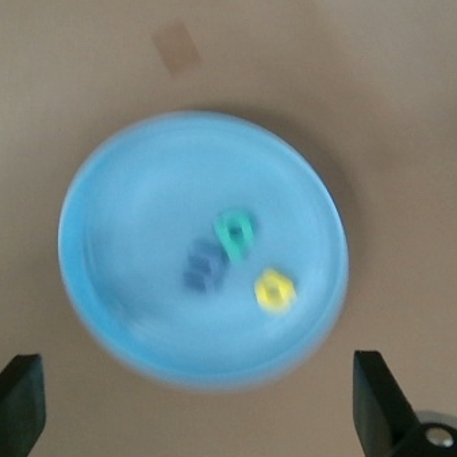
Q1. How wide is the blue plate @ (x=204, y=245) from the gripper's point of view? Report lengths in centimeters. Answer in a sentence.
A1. The span of the blue plate @ (x=204, y=245) from edge to edge is 19.6 centimeters.

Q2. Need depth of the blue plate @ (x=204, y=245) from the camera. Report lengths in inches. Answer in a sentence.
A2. Looking through the camera, the blue plate @ (x=204, y=245) is about 14.6 inches away.

